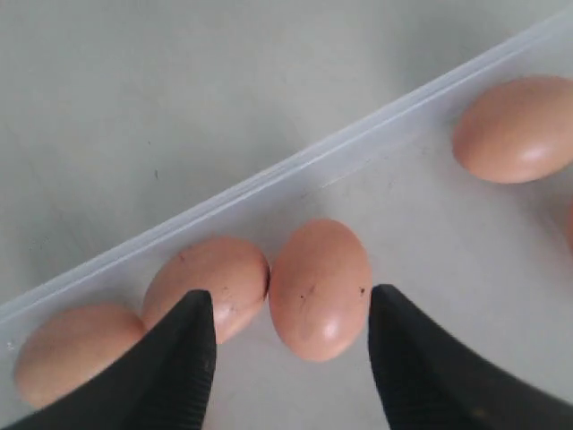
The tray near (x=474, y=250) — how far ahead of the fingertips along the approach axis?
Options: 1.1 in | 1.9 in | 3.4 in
3.4 in
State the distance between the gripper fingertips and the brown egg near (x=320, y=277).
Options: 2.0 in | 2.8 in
2.0 in
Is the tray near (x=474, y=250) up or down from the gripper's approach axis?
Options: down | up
down
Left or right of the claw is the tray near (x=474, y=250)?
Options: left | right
right
